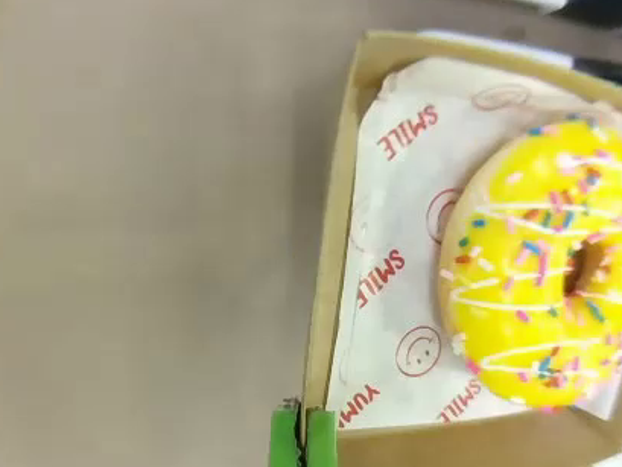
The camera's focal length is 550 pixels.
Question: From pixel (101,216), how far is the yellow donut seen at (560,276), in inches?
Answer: approx. 10.0 inches

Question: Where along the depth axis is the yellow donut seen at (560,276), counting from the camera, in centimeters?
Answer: approx. 15.3 centimeters

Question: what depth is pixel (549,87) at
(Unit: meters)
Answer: approx. 0.162 meters

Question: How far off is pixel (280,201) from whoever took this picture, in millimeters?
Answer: approx. 323 millimeters

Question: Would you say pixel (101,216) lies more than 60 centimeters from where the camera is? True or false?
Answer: false

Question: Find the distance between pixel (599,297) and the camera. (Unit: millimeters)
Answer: approx. 159 millimeters

